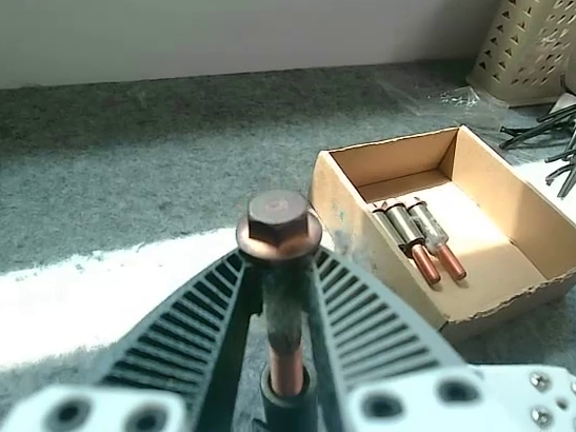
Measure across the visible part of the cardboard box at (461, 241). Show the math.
Physical span ~ 16.8 cm
Edge pixels: (355, 145), (534, 307)
Span in pixels = sqrt((534 - 355)**2 + (307 - 145)**2) = 241 px
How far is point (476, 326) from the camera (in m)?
0.291
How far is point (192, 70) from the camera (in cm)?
49.0
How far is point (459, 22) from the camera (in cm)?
60.2
